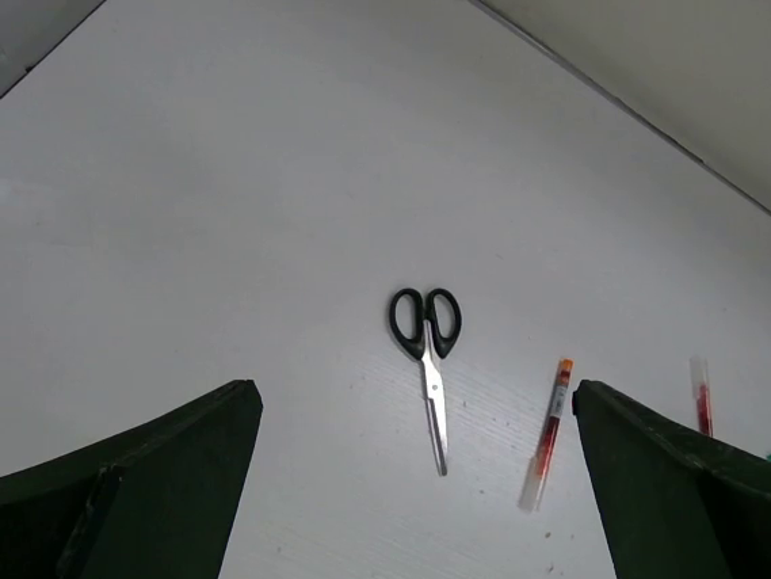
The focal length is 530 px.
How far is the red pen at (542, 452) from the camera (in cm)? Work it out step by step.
True span: about 14.1 cm
Edges: (527, 510), (568, 360)
Span in the image = sqrt((568 - 527)^2 + (510 - 360)^2) = 156 px
Distance from the camera = focal length * true span / span in the image = 530 * 14.1 / 156 = 47.9 cm
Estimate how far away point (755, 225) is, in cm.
65.8
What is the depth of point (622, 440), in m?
0.116
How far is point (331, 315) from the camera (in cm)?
42.8
